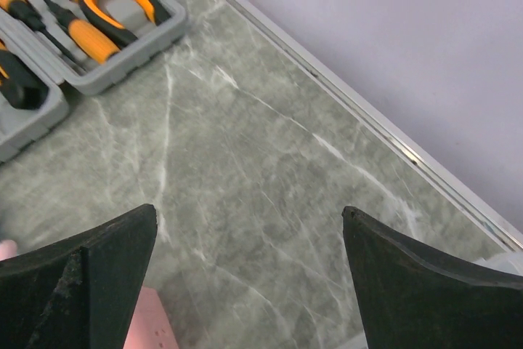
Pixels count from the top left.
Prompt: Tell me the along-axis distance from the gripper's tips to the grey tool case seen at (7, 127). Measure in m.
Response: 0.106 metres

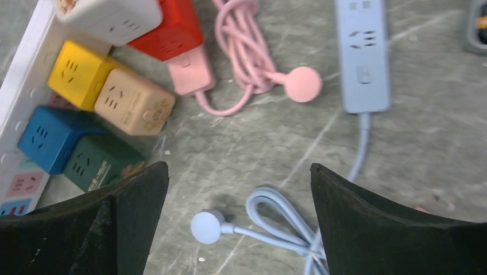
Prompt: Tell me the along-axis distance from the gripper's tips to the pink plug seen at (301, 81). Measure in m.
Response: 0.125 metres

